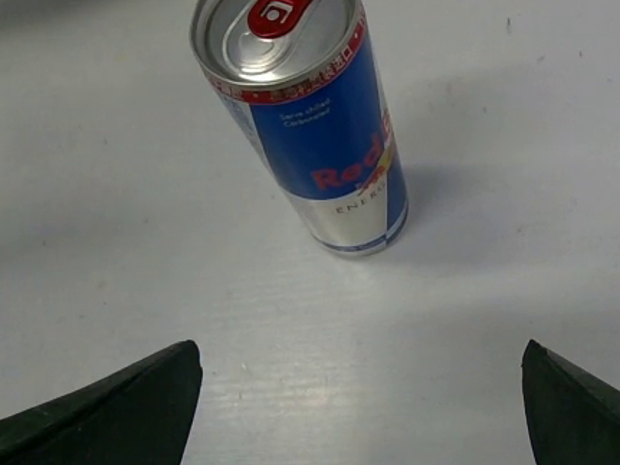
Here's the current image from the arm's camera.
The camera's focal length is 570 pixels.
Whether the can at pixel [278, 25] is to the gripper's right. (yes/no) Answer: No.
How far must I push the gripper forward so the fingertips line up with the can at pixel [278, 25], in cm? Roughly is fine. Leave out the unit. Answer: 8
